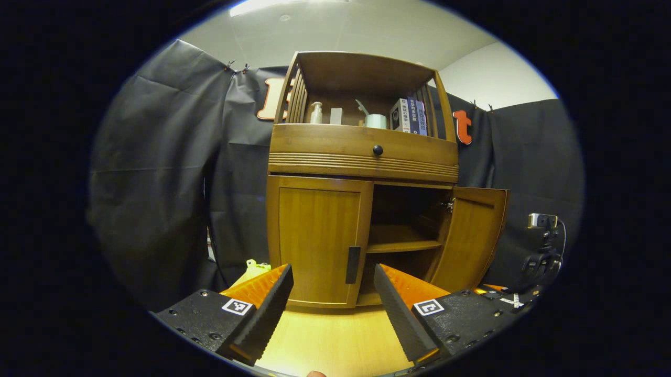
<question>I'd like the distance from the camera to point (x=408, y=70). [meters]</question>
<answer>0.483 meters</answer>
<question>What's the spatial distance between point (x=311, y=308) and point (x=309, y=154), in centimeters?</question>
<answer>62.5 centimeters</answer>
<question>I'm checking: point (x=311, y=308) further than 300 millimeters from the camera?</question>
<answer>yes</answer>
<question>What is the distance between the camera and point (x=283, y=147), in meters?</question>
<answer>0.405 meters</answer>
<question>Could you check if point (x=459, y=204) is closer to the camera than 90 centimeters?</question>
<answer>yes</answer>
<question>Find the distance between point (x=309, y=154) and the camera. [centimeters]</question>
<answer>40.7 centimeters</answer>
